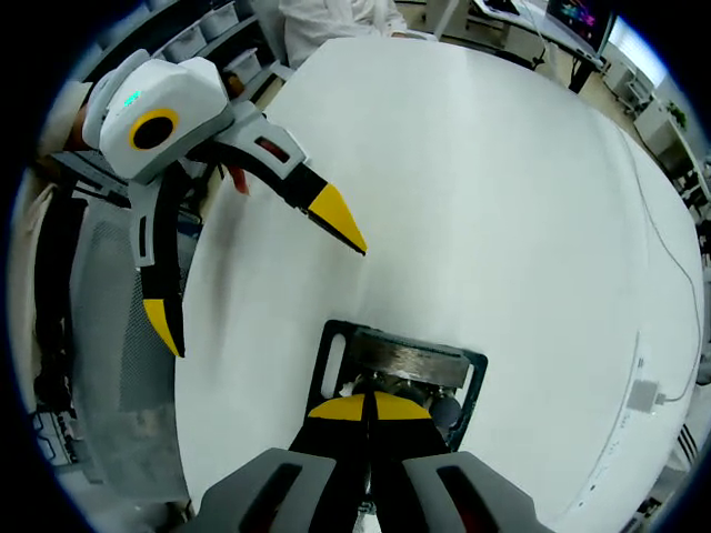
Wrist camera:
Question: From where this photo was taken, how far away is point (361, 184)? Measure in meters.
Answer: 0.205 m.

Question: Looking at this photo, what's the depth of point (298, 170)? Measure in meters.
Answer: 0.122 m.

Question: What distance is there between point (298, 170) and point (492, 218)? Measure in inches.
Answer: 6.6 in.

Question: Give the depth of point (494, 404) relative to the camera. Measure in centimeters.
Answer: 16.4 cm.

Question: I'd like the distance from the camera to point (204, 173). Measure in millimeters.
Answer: 1048 mm.

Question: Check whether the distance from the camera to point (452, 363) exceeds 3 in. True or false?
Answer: True.

